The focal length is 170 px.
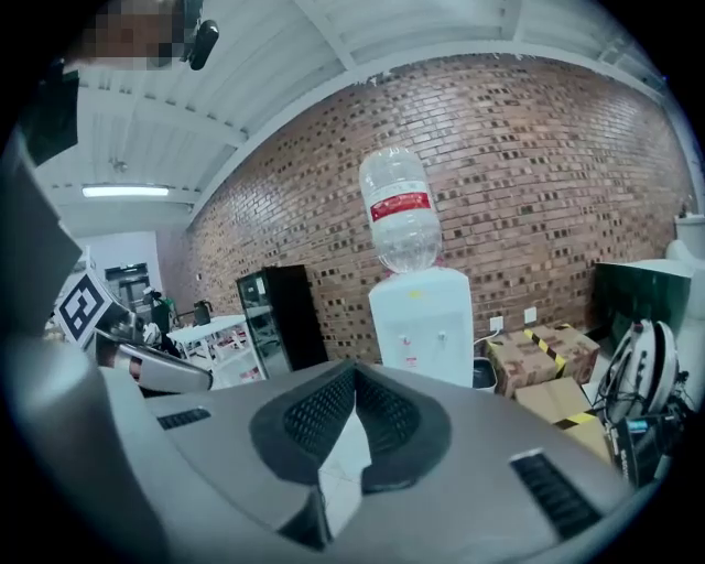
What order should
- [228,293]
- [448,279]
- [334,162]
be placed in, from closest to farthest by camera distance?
[448,279]
[334,162]
[228,293]

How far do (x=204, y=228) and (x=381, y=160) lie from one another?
2869mm

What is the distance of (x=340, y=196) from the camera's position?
3.581 ft

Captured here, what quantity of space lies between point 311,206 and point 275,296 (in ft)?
2.376

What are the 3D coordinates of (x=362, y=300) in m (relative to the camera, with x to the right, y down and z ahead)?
(0.065, 0.143, 1.164)

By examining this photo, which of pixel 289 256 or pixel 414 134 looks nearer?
pixel 414 134

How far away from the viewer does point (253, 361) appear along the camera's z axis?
4.111 feet

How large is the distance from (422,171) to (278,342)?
3.865 ft

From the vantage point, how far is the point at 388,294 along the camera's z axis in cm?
48.0

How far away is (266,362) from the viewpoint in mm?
1108

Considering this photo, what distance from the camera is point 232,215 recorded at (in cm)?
160.9

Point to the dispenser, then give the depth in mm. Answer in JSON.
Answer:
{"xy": [424, 325], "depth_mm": 454}

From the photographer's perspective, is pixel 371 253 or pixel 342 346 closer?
pixel 371 253

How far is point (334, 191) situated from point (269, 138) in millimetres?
1069

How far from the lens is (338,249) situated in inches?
46.03

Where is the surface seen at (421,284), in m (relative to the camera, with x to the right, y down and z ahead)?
(0.190, 0.013, 0.445)

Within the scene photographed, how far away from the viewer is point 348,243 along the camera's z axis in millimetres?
1134

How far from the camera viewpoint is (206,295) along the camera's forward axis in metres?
2.239
